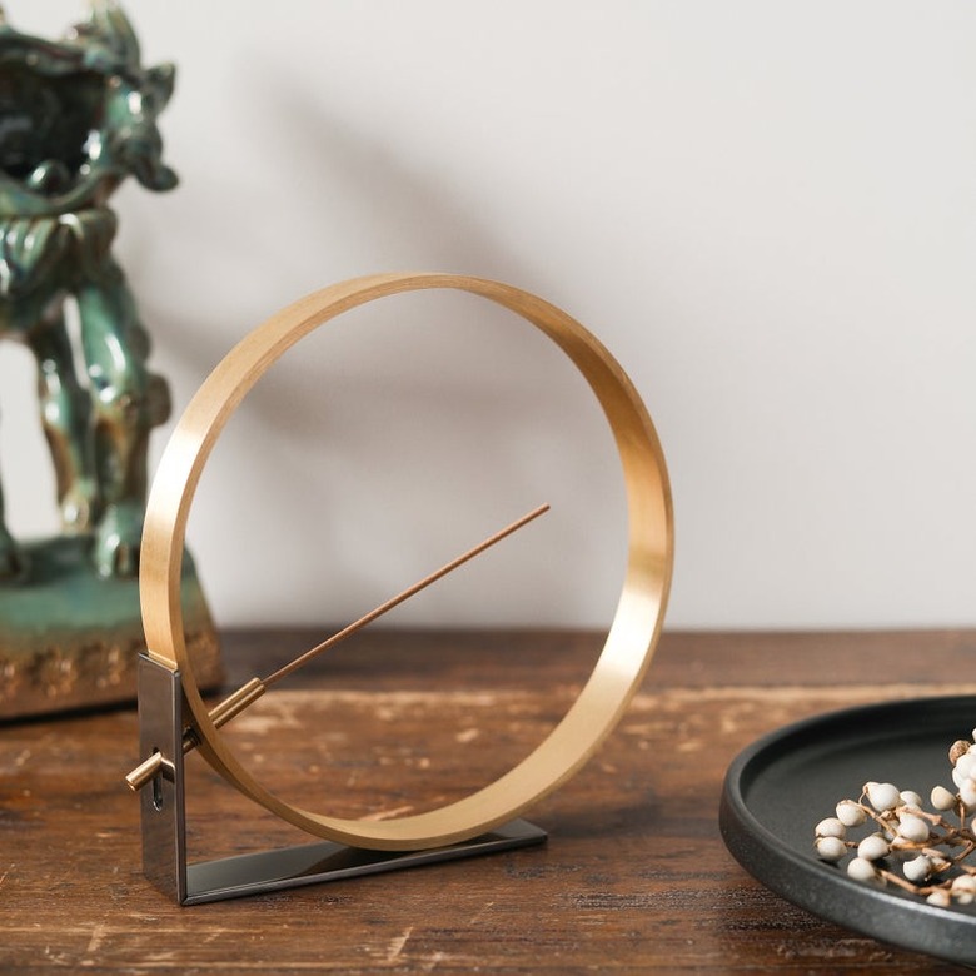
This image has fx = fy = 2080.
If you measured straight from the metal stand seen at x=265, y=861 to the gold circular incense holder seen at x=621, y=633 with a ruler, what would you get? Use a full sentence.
Going straight from the metal stand seen at x=265, y=861 to the gold circular incense holder seen at x=621, y=633 covers 12.4cm.
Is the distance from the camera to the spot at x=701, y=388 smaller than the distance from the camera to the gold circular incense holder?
no
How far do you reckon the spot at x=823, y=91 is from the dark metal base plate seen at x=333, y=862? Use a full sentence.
Measured point to point, the spot at x=823, y=91 and the dark metal base plate seen at x=333, y=862 are 37.1cm apart.
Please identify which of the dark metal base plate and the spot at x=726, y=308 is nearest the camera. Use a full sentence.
From the camera's viewpoint, the closer of the dark metal base plate and the spot at x=726, y=308 is the dark metal base plate.
